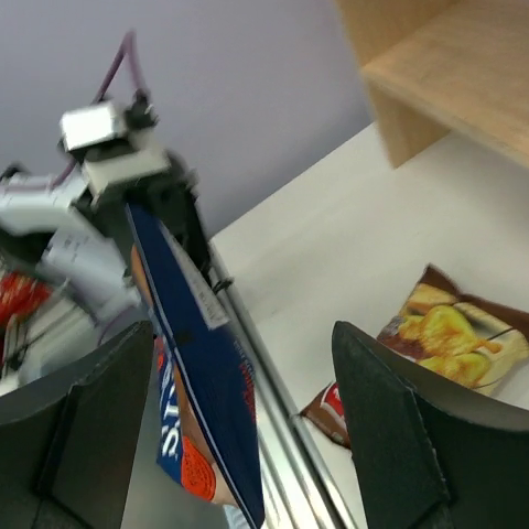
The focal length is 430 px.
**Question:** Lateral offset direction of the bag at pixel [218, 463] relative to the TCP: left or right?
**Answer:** I'm going with left.

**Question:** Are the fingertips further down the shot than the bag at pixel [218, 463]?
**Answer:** No.

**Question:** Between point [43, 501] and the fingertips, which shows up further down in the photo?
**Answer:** Point [43, 501] is further down in the photo.

